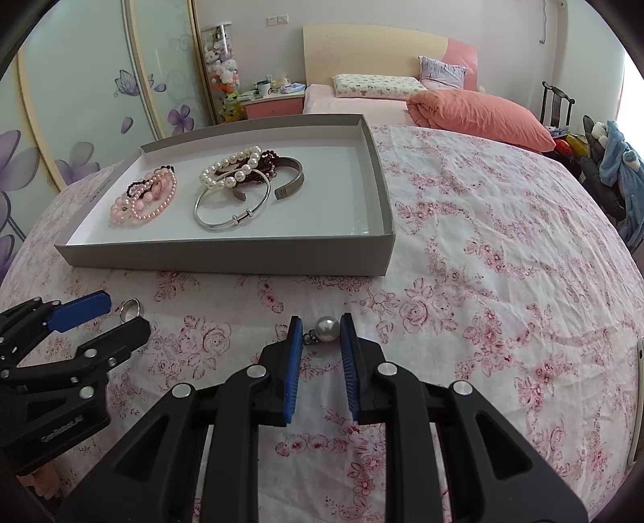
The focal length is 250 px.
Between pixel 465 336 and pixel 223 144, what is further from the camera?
pixel 223 144

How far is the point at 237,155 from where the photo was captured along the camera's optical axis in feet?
0.787

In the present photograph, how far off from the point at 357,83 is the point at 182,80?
1.288 meters

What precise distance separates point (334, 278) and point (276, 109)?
1856 millimetres

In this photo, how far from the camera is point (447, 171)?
8.78 inches

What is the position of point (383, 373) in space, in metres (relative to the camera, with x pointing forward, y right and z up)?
(0.072, 0.020, -0.036)

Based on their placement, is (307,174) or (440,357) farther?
(307,174)

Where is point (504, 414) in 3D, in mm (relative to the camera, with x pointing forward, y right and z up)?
(85, 97, -81)

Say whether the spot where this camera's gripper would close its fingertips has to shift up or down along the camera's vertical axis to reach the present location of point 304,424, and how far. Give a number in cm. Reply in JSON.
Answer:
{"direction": "down", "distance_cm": 3.9}

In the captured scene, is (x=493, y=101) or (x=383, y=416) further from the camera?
(x=493, y=101)

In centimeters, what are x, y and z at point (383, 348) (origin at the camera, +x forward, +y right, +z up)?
(12.0, 3.2, -4.5)

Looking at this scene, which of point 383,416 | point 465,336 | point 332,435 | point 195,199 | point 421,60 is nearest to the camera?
point 383,416

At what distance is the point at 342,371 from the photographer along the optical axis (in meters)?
0.113

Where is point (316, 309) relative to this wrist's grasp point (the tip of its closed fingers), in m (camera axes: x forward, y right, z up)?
(0.007, -0.004, 0.010)

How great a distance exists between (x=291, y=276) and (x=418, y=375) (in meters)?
0.092

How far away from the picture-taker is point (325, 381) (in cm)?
11.1

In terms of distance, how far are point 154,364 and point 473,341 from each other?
0.609 feet

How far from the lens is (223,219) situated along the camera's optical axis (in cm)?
18.9

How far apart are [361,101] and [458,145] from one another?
4.296 ft

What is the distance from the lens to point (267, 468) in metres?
0.082

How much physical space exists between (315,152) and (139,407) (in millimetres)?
272

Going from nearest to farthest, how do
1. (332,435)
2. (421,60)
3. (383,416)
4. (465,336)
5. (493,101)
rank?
(383,416)
(332,435)
(465,336)
(493,101)
(421,60)

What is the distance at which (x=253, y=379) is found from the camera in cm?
7.0

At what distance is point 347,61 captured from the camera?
1.475 metres

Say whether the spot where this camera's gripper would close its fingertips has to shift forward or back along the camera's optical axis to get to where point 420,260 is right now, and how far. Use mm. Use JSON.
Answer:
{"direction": "forward", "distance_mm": 25}

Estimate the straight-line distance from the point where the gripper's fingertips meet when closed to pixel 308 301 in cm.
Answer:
1.9

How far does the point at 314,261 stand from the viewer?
13.6 centimetres
